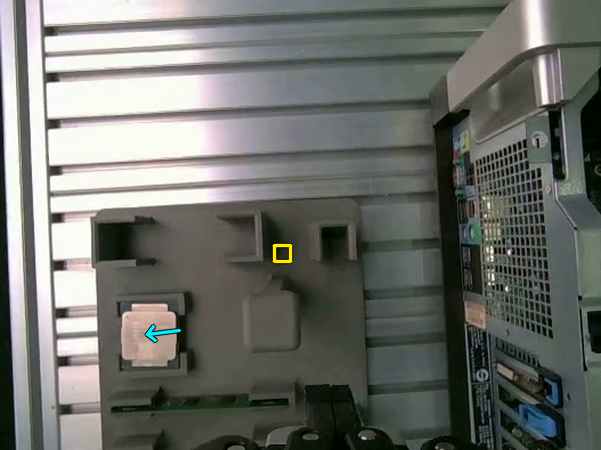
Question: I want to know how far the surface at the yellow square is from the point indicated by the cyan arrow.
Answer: Roughly 12.4 cm.

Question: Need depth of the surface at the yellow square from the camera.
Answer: The depth is 37.4 cm.

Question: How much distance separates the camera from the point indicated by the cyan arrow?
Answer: About 35.4 cm from the camera.

